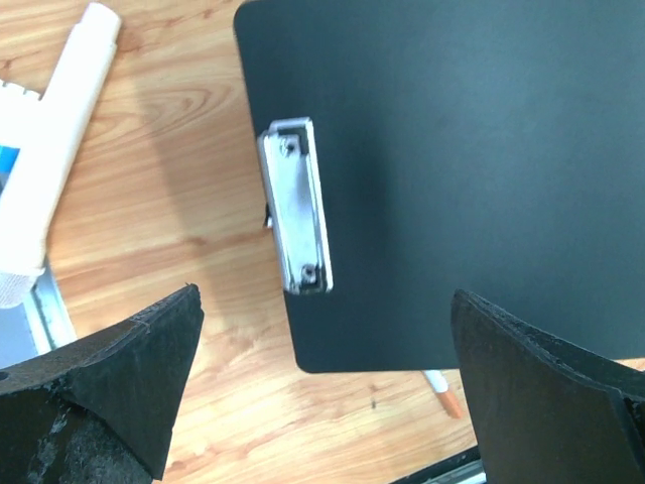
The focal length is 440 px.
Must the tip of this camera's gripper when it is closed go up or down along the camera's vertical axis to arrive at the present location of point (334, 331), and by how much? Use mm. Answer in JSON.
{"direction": "down", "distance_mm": 32}

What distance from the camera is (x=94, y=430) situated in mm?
80

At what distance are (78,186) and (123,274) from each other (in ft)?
0.26

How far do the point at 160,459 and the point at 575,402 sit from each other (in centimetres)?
9.9

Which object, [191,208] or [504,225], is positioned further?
[191,208]

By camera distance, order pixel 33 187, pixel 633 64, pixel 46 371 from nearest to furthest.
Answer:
pixel 46 371, pixel 633 64, pixel 33 187

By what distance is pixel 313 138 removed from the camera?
0.727 ft

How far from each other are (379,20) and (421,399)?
317 mm

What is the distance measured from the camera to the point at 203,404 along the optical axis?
1.182ft

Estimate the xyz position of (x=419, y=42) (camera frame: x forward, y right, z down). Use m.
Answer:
(0.207, 0.046, -0.095)

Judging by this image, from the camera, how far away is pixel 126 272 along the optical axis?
13.85 inches

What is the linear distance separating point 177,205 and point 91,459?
298 mm

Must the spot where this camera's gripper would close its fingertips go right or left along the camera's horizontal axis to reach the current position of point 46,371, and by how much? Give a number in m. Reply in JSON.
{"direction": "left", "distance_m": 0.050}

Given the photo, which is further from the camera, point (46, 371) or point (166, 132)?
point (166, 132)

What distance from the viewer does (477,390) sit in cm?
12.1

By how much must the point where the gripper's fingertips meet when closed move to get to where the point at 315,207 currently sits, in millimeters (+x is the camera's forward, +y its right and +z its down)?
(77, -4, -37)

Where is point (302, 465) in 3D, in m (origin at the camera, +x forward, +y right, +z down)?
(0.374, -0.017, 0.193)

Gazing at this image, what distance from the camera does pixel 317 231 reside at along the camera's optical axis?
0.23 m

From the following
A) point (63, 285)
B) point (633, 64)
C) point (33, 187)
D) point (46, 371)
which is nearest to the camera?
point (46, 371)

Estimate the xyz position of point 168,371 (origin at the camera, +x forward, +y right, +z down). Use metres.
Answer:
(0.118, -0.042, 0.035)

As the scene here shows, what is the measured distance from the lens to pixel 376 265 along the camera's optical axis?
235 mm

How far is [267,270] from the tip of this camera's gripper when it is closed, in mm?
227

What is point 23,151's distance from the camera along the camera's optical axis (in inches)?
12.33

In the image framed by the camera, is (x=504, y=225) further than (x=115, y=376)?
Yes

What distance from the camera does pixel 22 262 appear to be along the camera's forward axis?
31.1 cm

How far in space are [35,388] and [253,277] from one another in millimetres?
304

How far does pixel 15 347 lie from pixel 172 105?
228mm
